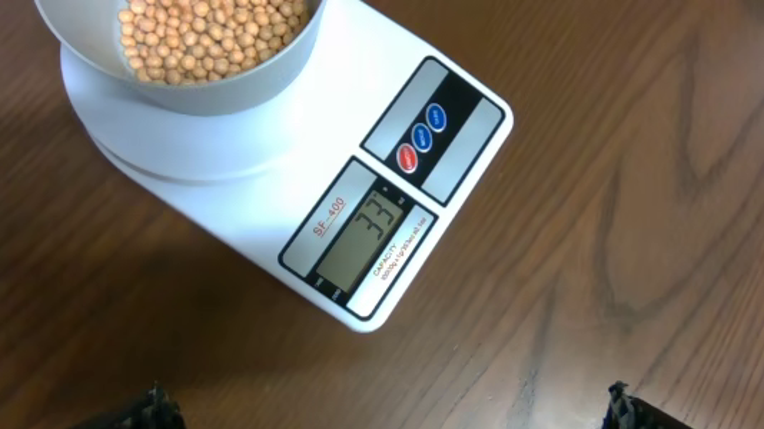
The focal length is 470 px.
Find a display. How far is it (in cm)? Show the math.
Position in the image: (368, 230)
Endpoints: (330, 282), (390, 202)
Size in the image = √((390 - 330)² + (282 - 202)²) = 100 px
Real size ≈ 5.2 cm
Distance = focal length × real size / size in the image = 470 × 5.2 / 100 = 24.4 cm
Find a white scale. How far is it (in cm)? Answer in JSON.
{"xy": [326, 178], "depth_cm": 23.8}
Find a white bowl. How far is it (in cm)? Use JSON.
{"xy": [82, 20], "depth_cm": 19.8}
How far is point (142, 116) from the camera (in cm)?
21.5
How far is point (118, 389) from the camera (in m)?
0.23
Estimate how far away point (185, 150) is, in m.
0.22
